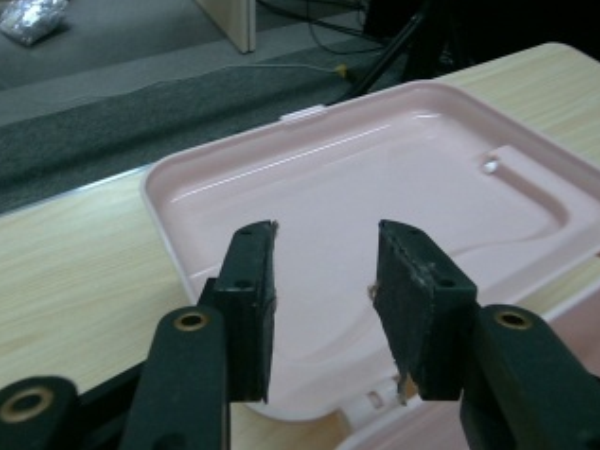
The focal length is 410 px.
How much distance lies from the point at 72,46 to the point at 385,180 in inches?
68.20

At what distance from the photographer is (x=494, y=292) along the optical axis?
0.187 meters

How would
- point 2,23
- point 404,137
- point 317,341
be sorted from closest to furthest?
point 317,341 → point 404,137 → point 2,23

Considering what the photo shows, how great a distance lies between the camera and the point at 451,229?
0.223m

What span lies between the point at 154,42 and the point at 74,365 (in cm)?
164.5

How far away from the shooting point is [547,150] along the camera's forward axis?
0.759 ft

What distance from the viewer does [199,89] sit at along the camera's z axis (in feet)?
4.721

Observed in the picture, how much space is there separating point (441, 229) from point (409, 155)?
6.1cm

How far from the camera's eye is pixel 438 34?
50.98 inches

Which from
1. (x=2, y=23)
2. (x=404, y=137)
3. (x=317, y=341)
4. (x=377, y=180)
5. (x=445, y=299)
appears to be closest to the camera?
(x=445, y=299)

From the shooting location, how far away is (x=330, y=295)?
8.07 inches

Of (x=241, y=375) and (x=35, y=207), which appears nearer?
(x=241, y=375)

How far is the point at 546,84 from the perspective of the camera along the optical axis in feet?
1.554

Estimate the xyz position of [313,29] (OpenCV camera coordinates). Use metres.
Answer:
(0.056, -0.823, 1.723)

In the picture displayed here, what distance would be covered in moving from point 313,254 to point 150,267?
0.138 m

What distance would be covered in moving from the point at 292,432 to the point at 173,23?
1.835 metres

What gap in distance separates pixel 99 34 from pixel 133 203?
5.345ft

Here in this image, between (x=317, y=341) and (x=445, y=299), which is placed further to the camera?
(x=317, y=341)

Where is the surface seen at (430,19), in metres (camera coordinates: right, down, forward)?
(0.405, -0.637, 1.274)

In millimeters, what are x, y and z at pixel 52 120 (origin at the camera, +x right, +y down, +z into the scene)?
(-797, -338, 1300)

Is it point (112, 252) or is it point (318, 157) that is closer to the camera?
point (318, 157)

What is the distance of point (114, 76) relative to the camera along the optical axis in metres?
1.459

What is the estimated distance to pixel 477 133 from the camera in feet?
0.872
